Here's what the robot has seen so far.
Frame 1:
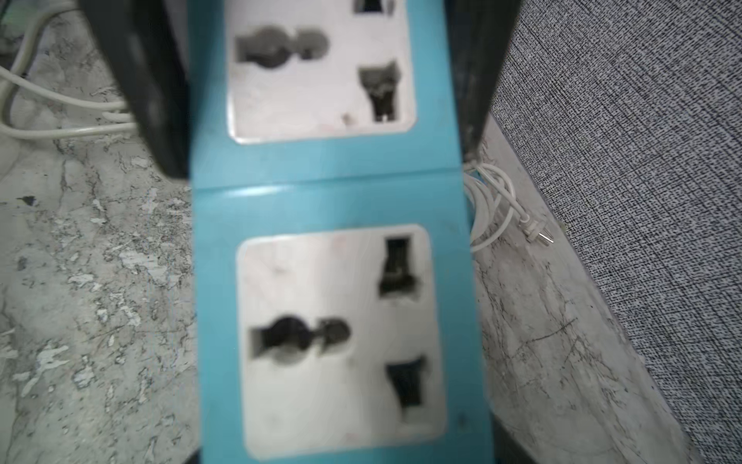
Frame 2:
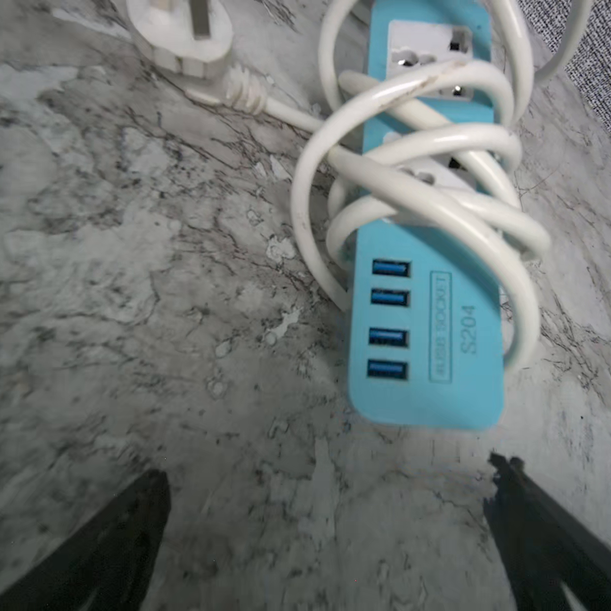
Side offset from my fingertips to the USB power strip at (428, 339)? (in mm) right: 24 mm
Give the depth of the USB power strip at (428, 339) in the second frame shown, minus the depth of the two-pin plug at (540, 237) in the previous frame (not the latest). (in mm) -318 mm
